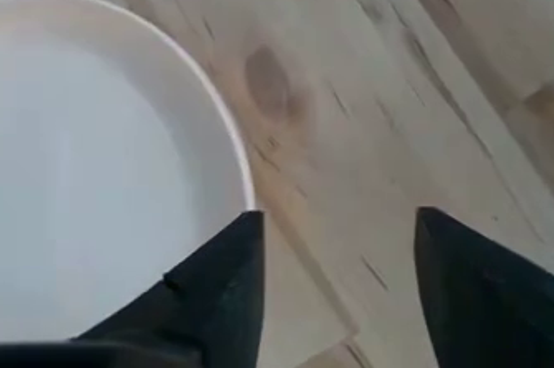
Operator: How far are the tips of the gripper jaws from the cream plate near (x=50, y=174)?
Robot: 17.8 cm
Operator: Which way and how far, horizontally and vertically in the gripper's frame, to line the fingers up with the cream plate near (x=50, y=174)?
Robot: left: 11.9 cm; down: 4.3 cm
